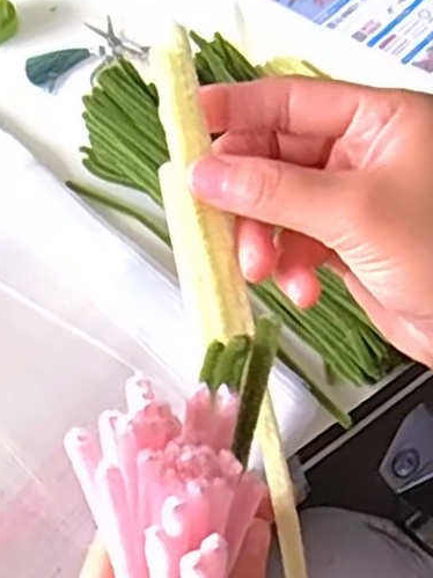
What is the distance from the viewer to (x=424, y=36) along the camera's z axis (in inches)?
25.47

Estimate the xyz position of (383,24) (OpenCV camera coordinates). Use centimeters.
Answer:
(13.5, -21.2, 65.9)

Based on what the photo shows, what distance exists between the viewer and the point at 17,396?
542 mm

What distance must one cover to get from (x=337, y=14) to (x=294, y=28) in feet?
0.122

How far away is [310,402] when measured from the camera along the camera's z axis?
0.510 metres

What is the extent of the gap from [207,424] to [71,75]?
1.862 feet

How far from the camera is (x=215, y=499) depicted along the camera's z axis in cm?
19.5

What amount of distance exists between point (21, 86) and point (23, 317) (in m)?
0.251

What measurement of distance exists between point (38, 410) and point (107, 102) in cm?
23.1

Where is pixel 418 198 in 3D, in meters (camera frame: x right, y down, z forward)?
(0.057, -0.026, 0.231)

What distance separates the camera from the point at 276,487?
27.0 cm

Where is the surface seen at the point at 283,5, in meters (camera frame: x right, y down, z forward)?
(0.056, -0.234, 0.682)

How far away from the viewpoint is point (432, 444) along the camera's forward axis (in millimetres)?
285

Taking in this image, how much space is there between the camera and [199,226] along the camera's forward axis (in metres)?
0.253

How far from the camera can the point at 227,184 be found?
24.5 cm

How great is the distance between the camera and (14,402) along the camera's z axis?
1.770 feet
